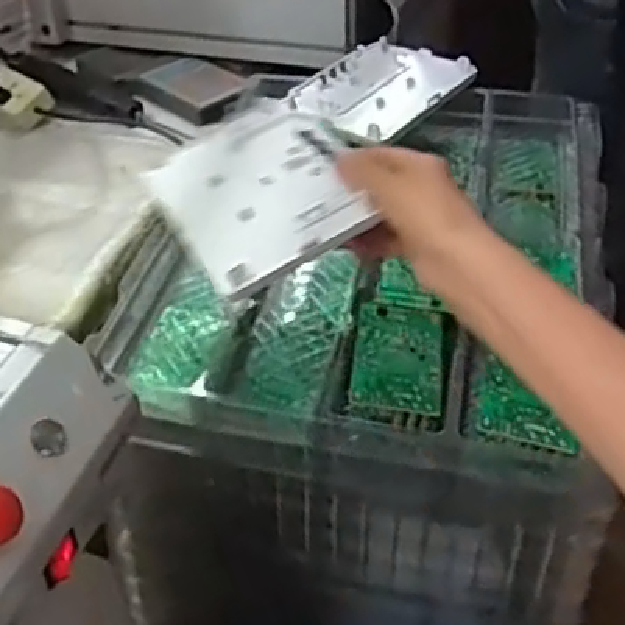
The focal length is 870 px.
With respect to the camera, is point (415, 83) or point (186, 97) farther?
point (186, 97)

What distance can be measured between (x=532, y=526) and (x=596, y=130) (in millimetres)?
401

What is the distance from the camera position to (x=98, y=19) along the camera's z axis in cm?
108.1

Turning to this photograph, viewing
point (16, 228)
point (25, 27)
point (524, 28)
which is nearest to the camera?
point (16, 228)

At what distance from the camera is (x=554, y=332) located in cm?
47.7

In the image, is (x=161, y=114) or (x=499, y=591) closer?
(x=499, y=591)

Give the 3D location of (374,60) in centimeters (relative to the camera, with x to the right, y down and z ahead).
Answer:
(6.6, -26.9, 91.8)

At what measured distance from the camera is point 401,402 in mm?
595

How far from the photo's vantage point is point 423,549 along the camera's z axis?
0.623 m

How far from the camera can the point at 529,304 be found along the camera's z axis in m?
0.485

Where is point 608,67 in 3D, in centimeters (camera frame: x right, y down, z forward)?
(35.7, -29.7, 106.9)

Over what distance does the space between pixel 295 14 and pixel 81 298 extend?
44.0 centimetres

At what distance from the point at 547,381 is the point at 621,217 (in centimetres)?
77.1

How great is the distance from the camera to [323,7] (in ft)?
3.167

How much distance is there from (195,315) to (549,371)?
30.8cm

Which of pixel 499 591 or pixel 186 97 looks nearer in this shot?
pixel 499 591

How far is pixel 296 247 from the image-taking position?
0.566 meters

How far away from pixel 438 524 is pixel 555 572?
8.4 cm

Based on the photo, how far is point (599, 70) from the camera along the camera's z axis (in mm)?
1082

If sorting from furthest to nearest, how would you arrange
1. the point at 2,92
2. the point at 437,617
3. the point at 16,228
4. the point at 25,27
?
the point at 25,27, the point at 2,92, the point at 16,228, the point at 437,617

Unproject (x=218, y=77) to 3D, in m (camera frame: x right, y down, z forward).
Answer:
(-0.112, -0.282, 1.021)

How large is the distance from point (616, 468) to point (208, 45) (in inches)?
30.88

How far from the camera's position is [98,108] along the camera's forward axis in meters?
0.985
